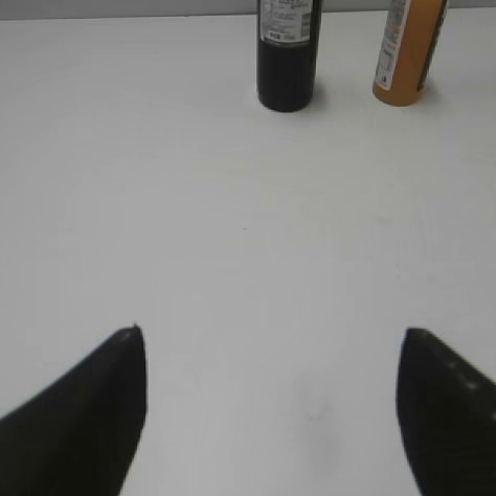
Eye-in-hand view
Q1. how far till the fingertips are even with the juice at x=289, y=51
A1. 0.397 m.

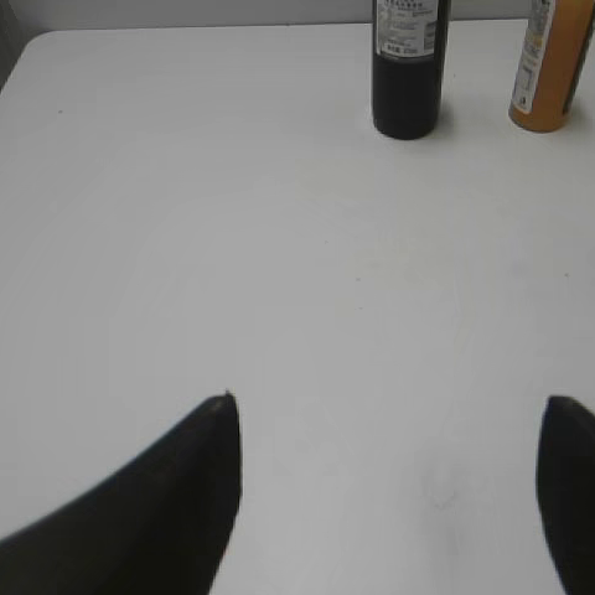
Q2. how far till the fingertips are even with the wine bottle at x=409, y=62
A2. 0.394 m.

